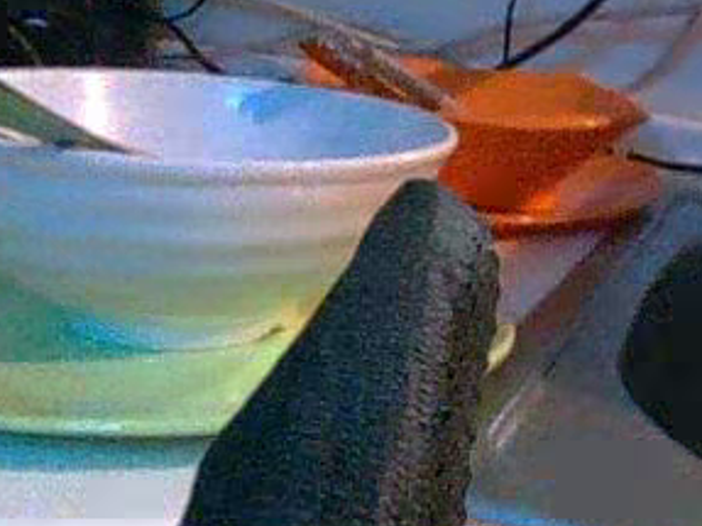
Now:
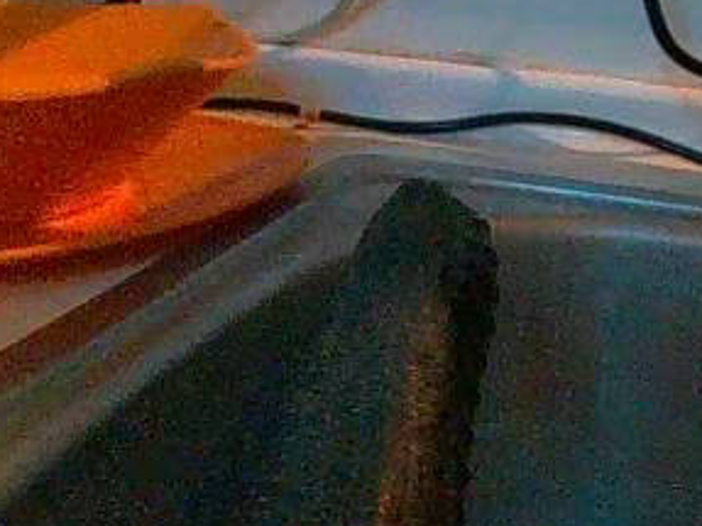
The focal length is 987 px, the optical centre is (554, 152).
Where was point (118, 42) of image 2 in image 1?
[519, 95]
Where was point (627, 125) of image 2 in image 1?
out of view
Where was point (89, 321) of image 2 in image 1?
[586, 261]
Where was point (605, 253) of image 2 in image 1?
out of view
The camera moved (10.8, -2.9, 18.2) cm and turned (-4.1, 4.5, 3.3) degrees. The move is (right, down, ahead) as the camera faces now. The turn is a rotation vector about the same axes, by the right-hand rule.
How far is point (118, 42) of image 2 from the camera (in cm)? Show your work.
Same point in image 1: (519, 95)
Lens distortion: small
Without the rotation = (519, 95) rotated by (4.1, -4.5, -3.3) degrees = (435, 28)
Parallax in x = 435 - 118 = 317 px
Pixels from centre = 435 - 554 = -119 px
Depth = (focal length × move right - pixels from centre × move ahead) / parallax = (987 × 10.8 - (-119) × 18.2) / 317 = (10659.6 - (-2165.8)) / 317 = 12825.4 / 317 = 40.5 cm
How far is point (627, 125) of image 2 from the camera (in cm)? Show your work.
Same point in image 1: out of view, so can't triangulate
Estimated depth ≈ 46.2 cm
